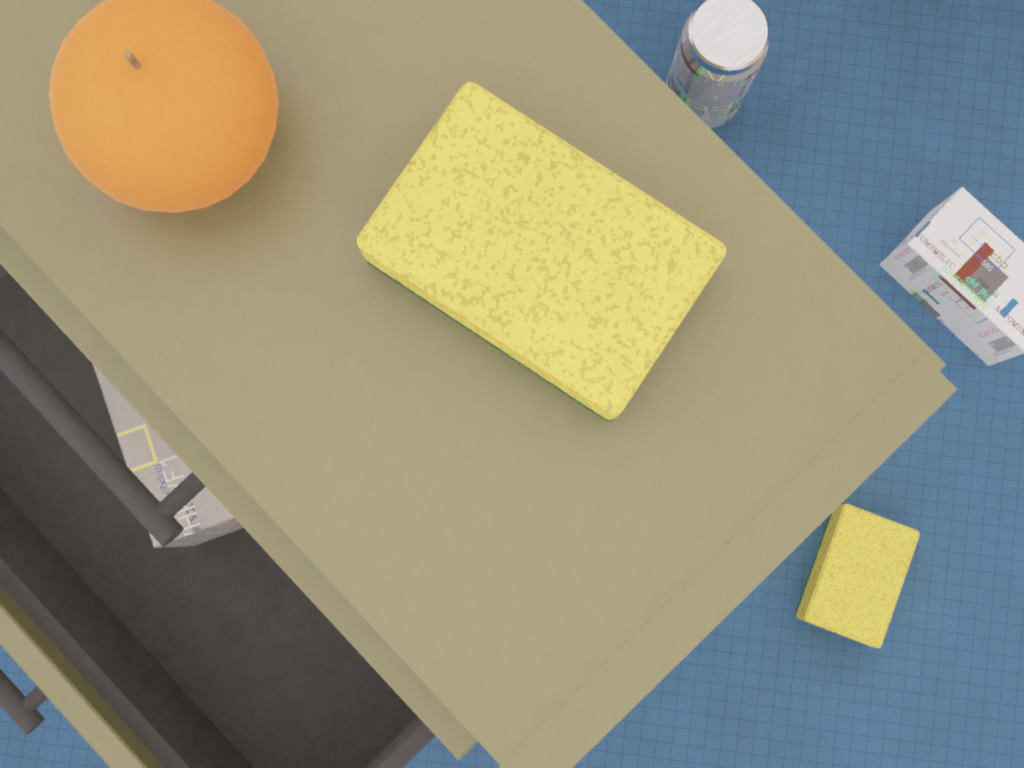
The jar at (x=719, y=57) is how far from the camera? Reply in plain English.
About 38 inches from the camera.

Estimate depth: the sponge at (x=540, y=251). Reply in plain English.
The sponge at (x=540, y=251) sits about 17 inches away.

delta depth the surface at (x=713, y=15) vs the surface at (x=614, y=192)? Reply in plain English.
21 inches, approximately.

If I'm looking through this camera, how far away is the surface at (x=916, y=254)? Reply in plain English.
I'd estimate 40 inches.

